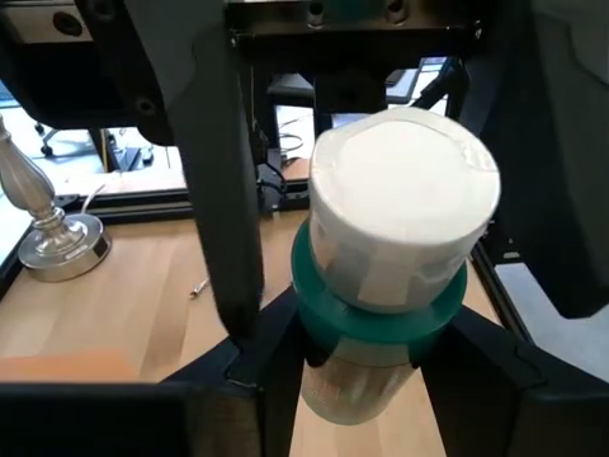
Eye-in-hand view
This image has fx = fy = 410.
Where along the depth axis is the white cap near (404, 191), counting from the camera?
Close to 2.2in.

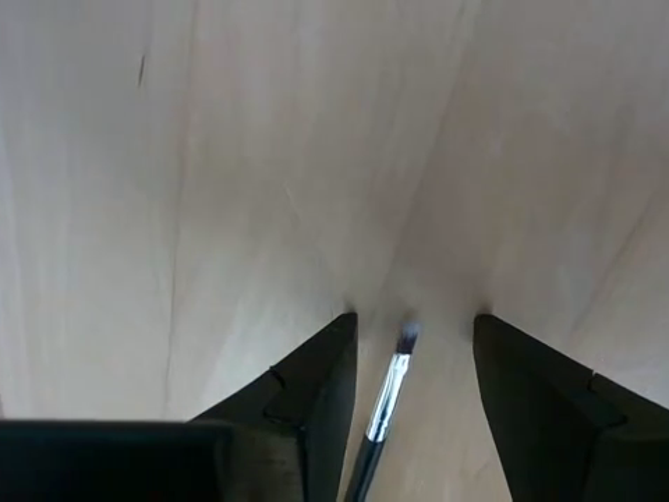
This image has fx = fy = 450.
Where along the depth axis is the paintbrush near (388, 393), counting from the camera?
Close to 4.6in.

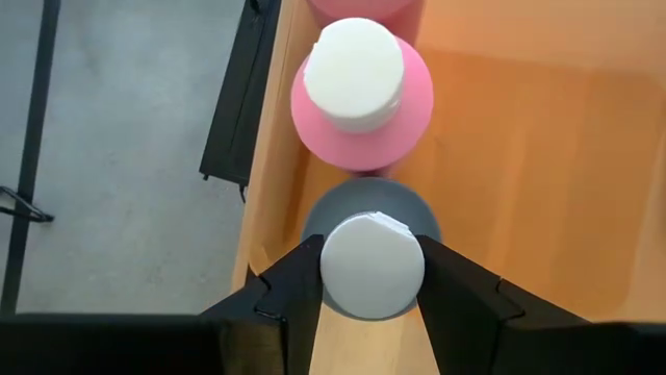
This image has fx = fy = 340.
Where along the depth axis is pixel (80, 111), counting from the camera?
Close to 49.0in.

